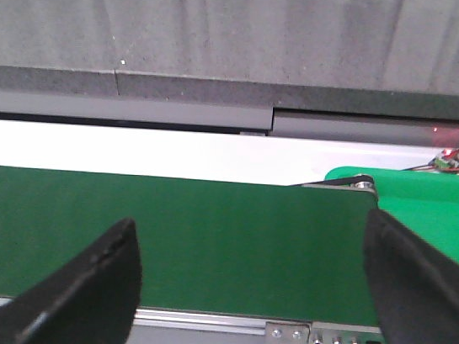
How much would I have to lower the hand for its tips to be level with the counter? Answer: 18.4 centimeters.
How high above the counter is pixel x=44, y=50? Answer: 0.0 centimeters.
